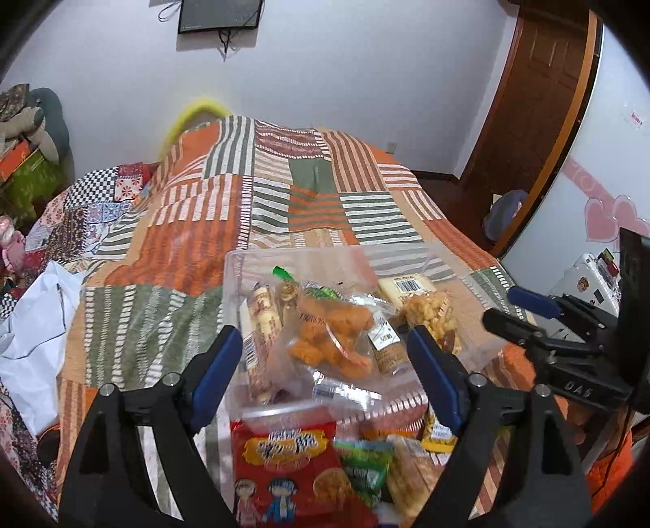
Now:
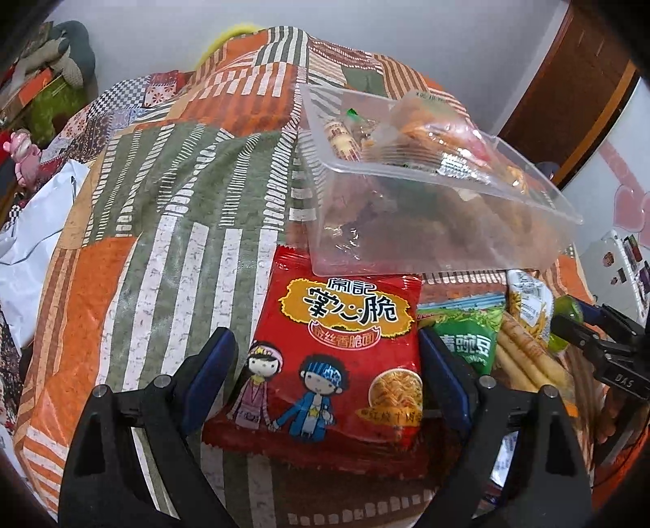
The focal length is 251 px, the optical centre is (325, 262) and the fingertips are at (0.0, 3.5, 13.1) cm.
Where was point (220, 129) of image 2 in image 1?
[173, 291]
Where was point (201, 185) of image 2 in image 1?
[166, 360]
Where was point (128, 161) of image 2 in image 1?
[106, 318]
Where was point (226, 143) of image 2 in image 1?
[178, 314]
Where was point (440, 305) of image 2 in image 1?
[351, 442]
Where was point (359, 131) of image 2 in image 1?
[281, 297]
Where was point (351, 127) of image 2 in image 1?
[276, 290]
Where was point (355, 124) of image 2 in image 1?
[280, 282]
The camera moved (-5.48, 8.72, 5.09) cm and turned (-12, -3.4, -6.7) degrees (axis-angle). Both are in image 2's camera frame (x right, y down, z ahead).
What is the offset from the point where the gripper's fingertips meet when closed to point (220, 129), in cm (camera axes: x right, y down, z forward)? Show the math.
Same point in image 1: (173, 291)
Lens distortion: too large to triangulate
Depth by eye ≈ 19.6 cm
Right of the camera ≈ -9.8 cm
Down from the camera ≈ -12.4 cm
From the fingertips = (right, down, depth) − fingertips = (-9.8, -12.4, 19.6) − (0.0, 3.5, 13.1) = (-9.8, -15.9, 6.5) cm
Between the fingers? no
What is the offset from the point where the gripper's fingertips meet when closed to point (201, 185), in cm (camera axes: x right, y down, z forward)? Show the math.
Same point in image 1: (166, 360)
Lens distortion: too large to triangulate
Depth by eye ≈ 15.8 cm
Right of the camera ≈ -8.9 cm
Down from the camera ≈ -5.5 cm
From the fingertips = (right, down, depth) − fingertips = (-8.9, -5.5, 15.8) − (0.0, 3.5, 13.1) = (-8.9, -9.0, 2.7) cm
Between the fingers? no
